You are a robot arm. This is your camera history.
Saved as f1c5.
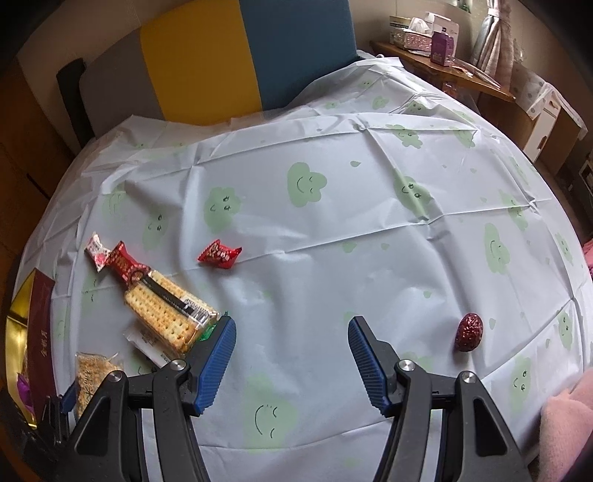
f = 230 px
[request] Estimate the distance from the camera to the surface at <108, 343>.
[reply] 17.8 centimetres
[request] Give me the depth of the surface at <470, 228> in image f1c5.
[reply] 19.2 centimetres
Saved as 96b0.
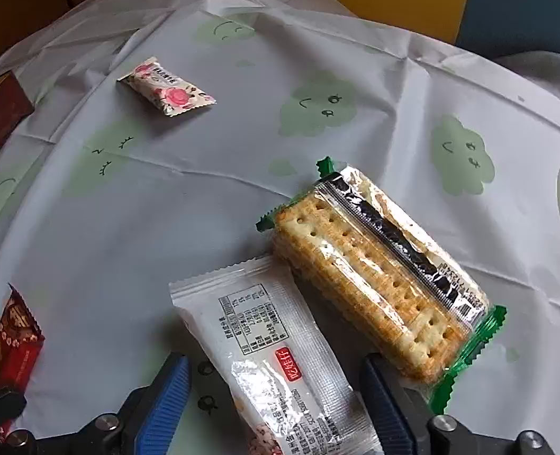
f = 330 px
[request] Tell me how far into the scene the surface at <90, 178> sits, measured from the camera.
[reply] 16.7 centimetres
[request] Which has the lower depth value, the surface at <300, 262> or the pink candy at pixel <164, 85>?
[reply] the surface at <300, 262>
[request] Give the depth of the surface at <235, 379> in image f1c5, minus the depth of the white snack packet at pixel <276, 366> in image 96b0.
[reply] 5.9 centimetres
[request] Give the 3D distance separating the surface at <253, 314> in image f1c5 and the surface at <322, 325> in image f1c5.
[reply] 5.7 centimetres
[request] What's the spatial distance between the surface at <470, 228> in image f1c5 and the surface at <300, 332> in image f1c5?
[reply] 21.1 centimetres
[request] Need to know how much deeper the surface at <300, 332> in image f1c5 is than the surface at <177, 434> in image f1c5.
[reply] 12.9 centimetres
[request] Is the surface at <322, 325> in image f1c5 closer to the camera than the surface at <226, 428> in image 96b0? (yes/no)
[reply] no
